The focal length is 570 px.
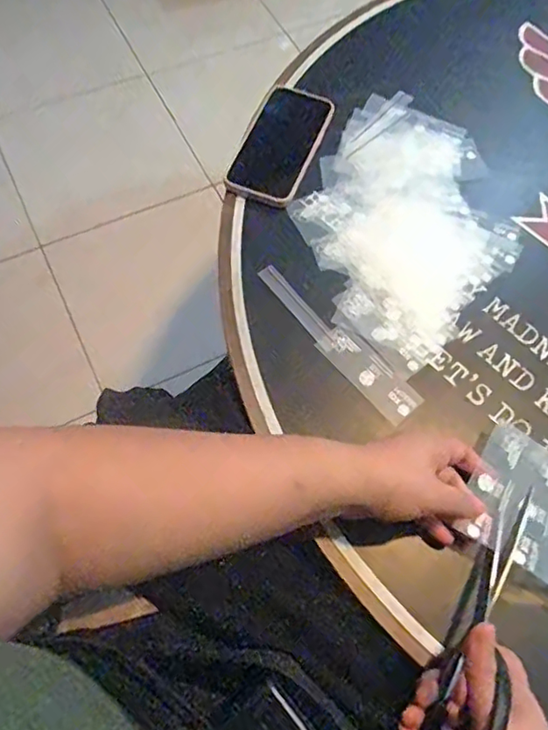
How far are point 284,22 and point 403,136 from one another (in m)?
1.187

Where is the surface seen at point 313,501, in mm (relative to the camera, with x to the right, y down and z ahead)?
(26, 90, 373)

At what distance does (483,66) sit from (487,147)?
0.392 ft

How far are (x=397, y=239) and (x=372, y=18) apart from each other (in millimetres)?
313

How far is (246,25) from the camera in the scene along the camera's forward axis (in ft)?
5.233

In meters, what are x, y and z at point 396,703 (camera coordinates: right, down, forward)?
(0.082, 0.227, 0.380)

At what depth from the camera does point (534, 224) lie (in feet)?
1.911

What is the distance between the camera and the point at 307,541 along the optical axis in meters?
0.436

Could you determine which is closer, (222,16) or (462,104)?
(462,104)

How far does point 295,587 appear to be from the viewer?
41.3cm

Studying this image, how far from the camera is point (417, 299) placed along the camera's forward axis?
21.26 inches

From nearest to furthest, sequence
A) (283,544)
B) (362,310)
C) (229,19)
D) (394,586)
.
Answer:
(283,544) < (394,586) < (362,310) < (229,19)

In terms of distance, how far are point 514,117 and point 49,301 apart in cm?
90.6

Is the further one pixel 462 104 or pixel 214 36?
pixel 214 36

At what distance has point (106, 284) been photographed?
47.12 inches

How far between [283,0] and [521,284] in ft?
4.567

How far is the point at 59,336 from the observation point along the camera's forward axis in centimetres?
113.4

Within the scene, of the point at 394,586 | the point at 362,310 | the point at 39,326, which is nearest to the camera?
the point at 394,586

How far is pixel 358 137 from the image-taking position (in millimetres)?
621

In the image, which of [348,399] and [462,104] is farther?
[462,104]

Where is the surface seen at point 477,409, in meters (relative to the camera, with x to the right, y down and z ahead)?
(0.178, 0.039, 0.495)

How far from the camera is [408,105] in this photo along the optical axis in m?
0.643

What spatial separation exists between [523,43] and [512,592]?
63.8 centimetres
